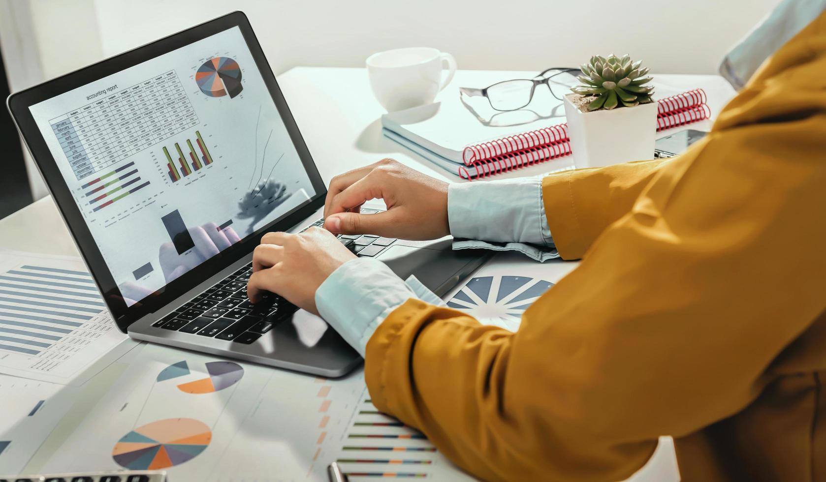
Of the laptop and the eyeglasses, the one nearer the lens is the laptop.
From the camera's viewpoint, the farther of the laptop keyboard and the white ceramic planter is the white ceramic planter.
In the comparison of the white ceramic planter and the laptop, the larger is the laptop.
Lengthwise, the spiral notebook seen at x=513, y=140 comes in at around 0.318 metres.
